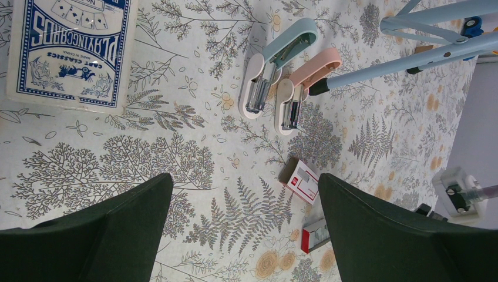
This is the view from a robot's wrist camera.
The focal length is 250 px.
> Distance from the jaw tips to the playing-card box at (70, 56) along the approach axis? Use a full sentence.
The axial distance from the jaws to the playing-card box at (70, 56) is 0.067m.
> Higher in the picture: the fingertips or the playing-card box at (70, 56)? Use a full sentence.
The playing-card box at (70, 56) is higher in the picture.
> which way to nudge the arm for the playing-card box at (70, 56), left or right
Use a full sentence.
Measured against the claw, the playing-card box at (70, 56) lies left.
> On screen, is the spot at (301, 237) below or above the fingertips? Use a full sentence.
The spot at (301, 237) appears below the fingertips in the picture.
